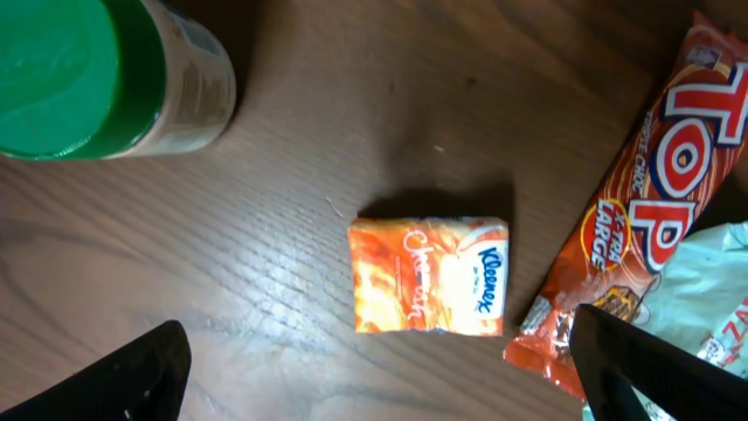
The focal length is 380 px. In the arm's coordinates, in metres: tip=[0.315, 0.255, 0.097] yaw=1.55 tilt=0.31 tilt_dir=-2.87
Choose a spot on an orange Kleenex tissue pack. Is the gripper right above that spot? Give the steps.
Orange Kleenex tissue pack: pixel (429, 275)
Going straight down, the gripper lands at: (386, 265)
Gap right in the image ≈ 0.019 m
Gap up in the image ≈ -0.005 m
Image right, in the arm's axes = (cos(yaw), sin(yaw)) = (cos(1.55), sin(1.55)) = (0.021, 1.000)
Image up, in the arm's axes = (-sin(yaw), cos(yaw)) = (-1.000, 0.021)
Move = gap right * image right + gap up * image up = 0.019 * (0.021, 1.000) + (-0.005) * (-1.000, 0.021) = (0.005, 0.019) m
Target = tip + move = (0.315, 0.255) + (0.005, 0.019) = (0.320, 0.274) m
Length of the move = sqrt(0.005^2 + 0.019^2) = 0.01965 m
Lined up (within 0.02 m)? 0.01965 < 0.02, so yes
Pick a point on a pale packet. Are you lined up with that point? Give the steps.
Pale packet: pixel (707, 291)
Going straight down, the gripper lands at: (386, 265)
Gap right in the image ≈ 0.137 m
Gap up in the image ≈ -0.008 m
Image right, in the arm's axes = (cos(yaw), sin(yaw)) = (cos(1.55), sin(1.55)) = (0.021, 1.000)
Image up, in the arm's axes = (-sin(yaw), cos(yaw)) = (-1.000, 0.021)
Move = gap right * image right + gap up * image up = 0.137 * (0.021, 1.000) + (-0.008) * (-1.000, 0.021) = (0.011, 0.137) m
Target = tip + move = (0.315, 0.255) + (0.011, 0.137) = (0.326, 0.392) m
Length of the move = sqrt(0.011^2 + 0.137^2) = 0.137 m
Lined up (within 0.02 m)? 0.137 >= 0.02, so no
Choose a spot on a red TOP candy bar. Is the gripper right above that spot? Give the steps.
Red TOP candy bar: pixel (649, 200)
Going straight down, the gripper lands at: (386, 265)
Gap right in the image ≈ 0.110 m
Gap up in the image ≈ 0.030 m
Image right, in the arm's axes = (cos(yaw), sin(yaw)) = (cos(1.55), sin(1.55)) = (0.021, 1.000)
Image up, in the arm's axes = (-sin(yaw), cos(yaw)) = (-1.000, 0.021)
Move = gap right * image right + gap up * image up = 0.110 * (0.021, 1.000) + 0.030 * (-1.000, 0.021) = (-0.028, 0.111) m
Target = tip + move = (0.315, 0.255) + (-0.028, 0.111) = (0.287, 0.366) m
Length of the move = sqrt((-0.028)^2 + 0.111^2) = 0.114 m
Lined up (within 0.02 m)? 0.114 >= 0.02, so no
